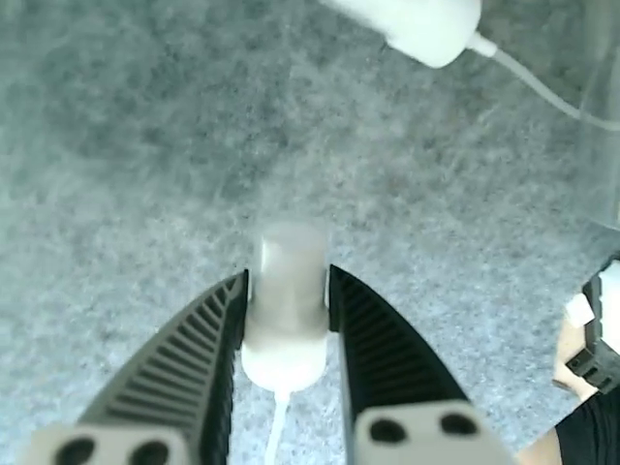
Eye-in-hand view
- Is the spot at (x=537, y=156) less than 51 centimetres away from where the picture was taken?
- Yes
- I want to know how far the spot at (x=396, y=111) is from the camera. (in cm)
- About 18.6 centimetres
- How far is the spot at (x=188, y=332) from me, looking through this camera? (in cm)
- About 10.6 centimetres
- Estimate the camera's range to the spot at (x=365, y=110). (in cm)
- About 18.4 centimetres
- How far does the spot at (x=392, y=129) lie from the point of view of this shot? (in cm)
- About 18.9 centimetres
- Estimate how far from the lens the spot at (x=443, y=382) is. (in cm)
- About 9.1 centimetres
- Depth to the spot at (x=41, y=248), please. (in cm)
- About 18.4 centimetres
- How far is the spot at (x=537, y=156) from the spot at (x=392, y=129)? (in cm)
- About 7.4 centimetres
